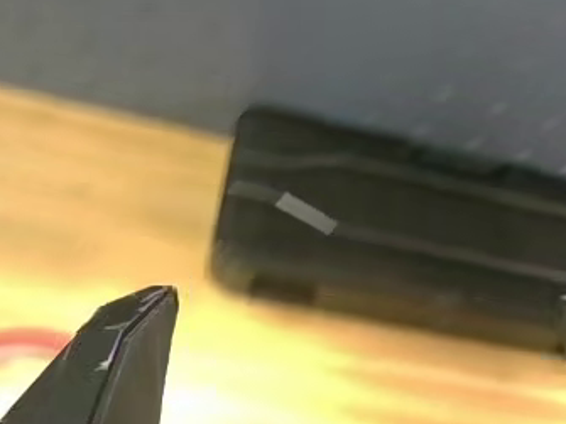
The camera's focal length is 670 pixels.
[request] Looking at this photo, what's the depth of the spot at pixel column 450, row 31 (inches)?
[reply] 10 inches
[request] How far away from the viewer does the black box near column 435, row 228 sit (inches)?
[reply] 11 inches
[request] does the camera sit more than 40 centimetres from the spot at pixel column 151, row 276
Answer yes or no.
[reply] No
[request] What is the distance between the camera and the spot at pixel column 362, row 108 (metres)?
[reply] 0.29 metres
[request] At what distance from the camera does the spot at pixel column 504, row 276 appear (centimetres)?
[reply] 27 centimetres
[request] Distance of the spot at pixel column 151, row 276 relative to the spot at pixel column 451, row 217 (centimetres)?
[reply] 13 centimetres
